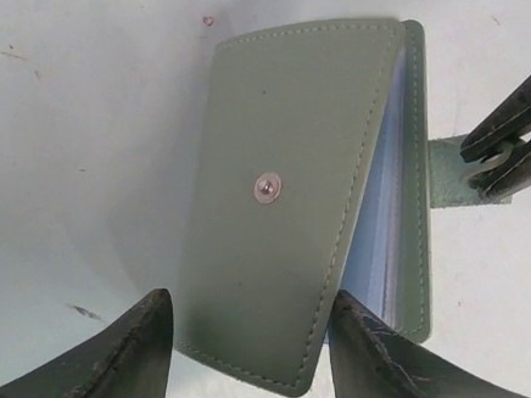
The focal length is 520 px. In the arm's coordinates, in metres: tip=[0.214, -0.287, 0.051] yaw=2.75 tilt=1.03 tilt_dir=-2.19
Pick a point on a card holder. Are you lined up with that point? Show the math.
Card holder: pixel (290, 202)
Going straight down, the gripper lands at: (249, 302)
Gap right in the image ≈ 0.006 m
Gap up in the image ≈ 0.026 m
Image right, in the arm's axes = (cos(yaw), sin(yaw)) = (cos(2.75), sin(2.75)) = (-0.924, 0.382)
Image up, in the arm's axes = (-sin(yaw), cos(yaw)) = (-0.382, -0.924)
Move = gap right × image right + gap up × image up = 0.006 × (-0.924, 0.382) + 0.026 × (-0.382, -0.924) = (-0.015, -0.022) m
Target = tip + move = (0.214, -0.287) + (-0.015, -0.022) = (0.199, -0.309) m
Length of the move = √((-0.015)² + (-0.022)²) = 0.027 m
Lined up (within 0.02 m)? 0.027 ≥ 0.02, so no
